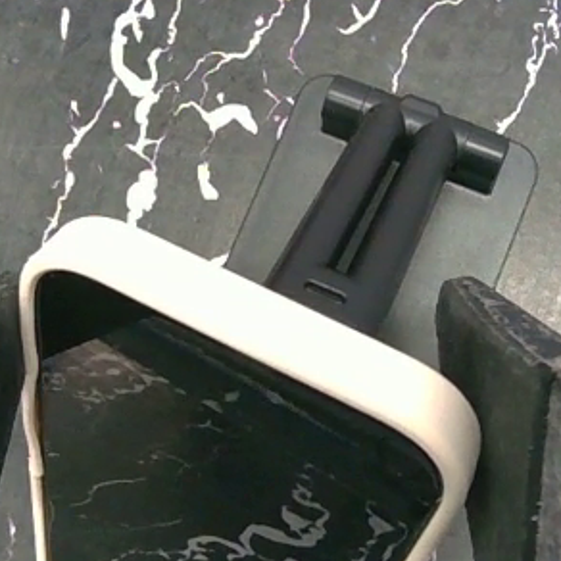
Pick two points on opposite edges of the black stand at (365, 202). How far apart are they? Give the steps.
True size ≈ 7.1 cm
Endpoints: (271, 158), (501, 266)
Size in pixels = √((501 − 271)² + (266 − 158)²) = 254 px
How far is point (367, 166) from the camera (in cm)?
19.9
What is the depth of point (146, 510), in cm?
14.2
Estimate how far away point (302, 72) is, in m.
0.248
